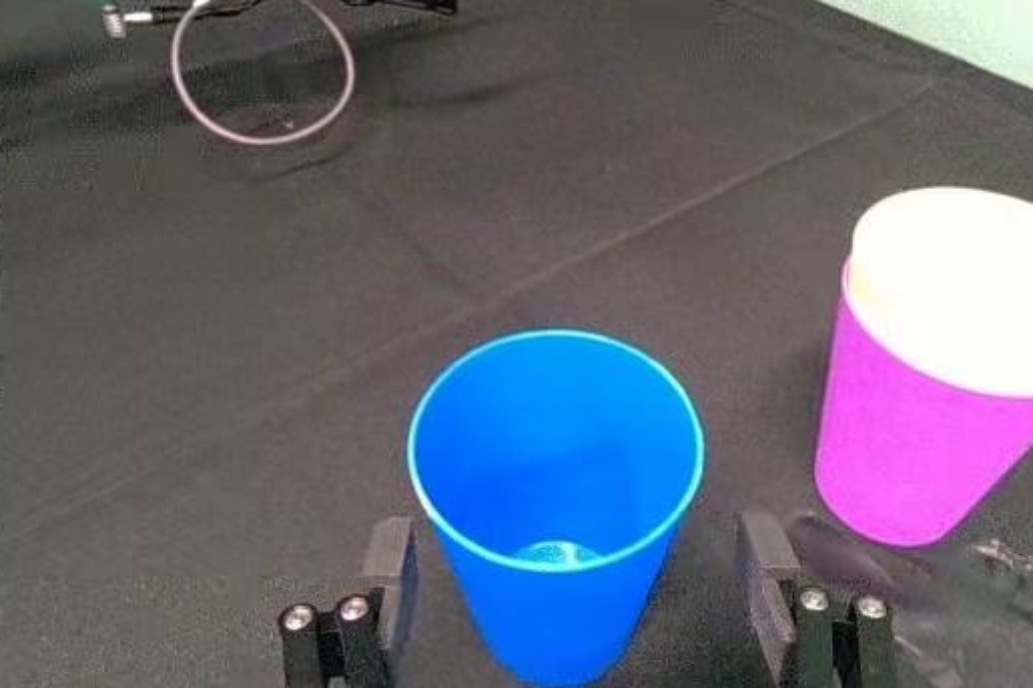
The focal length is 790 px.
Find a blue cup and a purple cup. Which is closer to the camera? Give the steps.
Blue cup: at (558, 478), depth ≈ 22.4 cm
Purple cup: at (919, 438), depth ≈ 19.7 cm
Compare the depths: 19.7 < 22.4
Answer: purple cup
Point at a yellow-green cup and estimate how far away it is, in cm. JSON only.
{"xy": [993, 289], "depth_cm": 18.7}
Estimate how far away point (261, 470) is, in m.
0.264
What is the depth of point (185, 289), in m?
0.333
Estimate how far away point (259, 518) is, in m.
0.251
